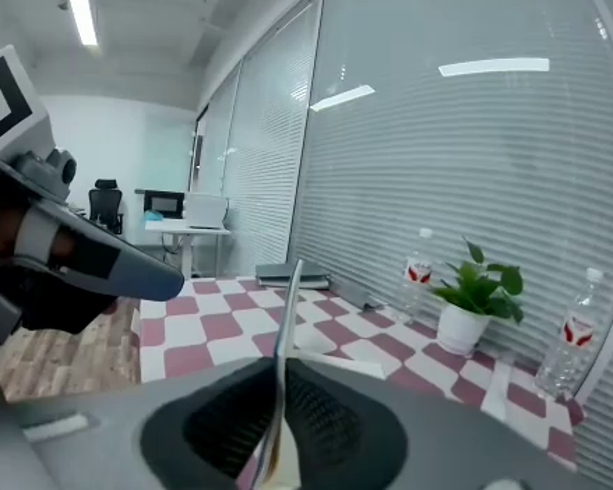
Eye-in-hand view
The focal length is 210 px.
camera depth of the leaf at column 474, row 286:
1.2 ft
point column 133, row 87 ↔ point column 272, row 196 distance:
12.2 ft
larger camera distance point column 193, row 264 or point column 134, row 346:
point column 193, row 264
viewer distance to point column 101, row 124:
7.2 ft
